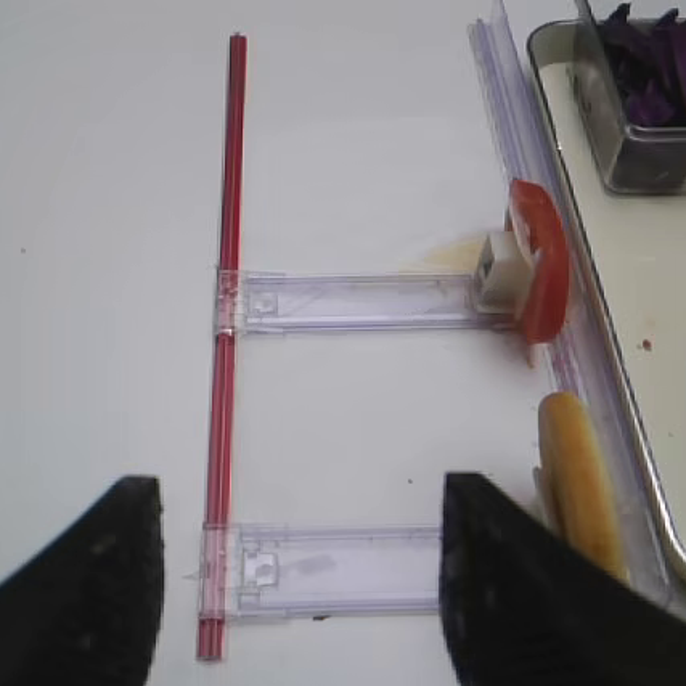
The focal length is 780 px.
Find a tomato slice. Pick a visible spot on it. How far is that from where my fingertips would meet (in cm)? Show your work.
Where the fingertips would meet: at (304, 530), depth ≈ 12.1 cm
Tomato slice: at (532, 209), depth ≈ 35.5 cm
Forward = object depth - fingertip depth = 35.5 - 12.1 = 23.4 cm
Right of the fingertips ≈ 10.5 cm
Down from the fingertips ≈ -9.1 cm
Straight-line distance = sqrt(forward^2 + right^2 + down^2) = sqrt(23.4^2 + 10.5^2 + (-9.1)^2) = 27.2 cm
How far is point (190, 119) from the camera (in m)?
0.48
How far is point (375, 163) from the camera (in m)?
0.46
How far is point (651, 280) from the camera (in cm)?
40.5
